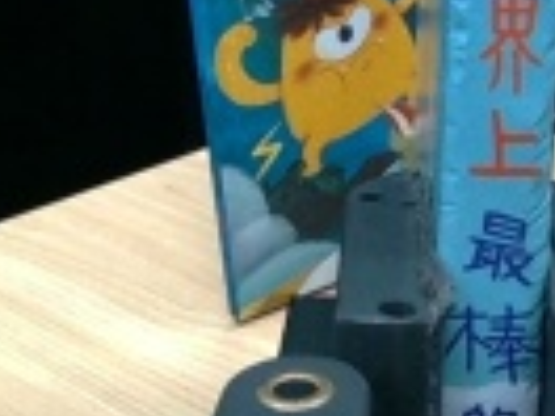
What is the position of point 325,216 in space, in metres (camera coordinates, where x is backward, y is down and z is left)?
(-0.449, 0.004, -0.025)

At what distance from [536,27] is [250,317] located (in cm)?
37.9

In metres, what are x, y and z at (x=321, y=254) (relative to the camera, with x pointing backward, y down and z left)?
(-0.454, 0.023, -0.023)

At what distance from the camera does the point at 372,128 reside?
44.9cm

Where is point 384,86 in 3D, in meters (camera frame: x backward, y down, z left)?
(-0.445, -0.060, -0.054)

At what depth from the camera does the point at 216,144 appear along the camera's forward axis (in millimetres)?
403

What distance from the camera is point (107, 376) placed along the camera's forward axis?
16.02 inches

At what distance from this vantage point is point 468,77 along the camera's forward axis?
2.70 inches

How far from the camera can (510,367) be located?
7.7 cm

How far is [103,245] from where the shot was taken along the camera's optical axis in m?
0.53

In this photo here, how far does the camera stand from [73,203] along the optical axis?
1.949 ft

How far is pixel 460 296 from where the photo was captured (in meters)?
0.07

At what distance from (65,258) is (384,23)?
0.729 ft

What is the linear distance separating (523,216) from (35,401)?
0.35m

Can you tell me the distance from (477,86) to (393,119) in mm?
391

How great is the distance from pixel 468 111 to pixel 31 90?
49.34 inches

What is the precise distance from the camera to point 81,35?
50.61 inches
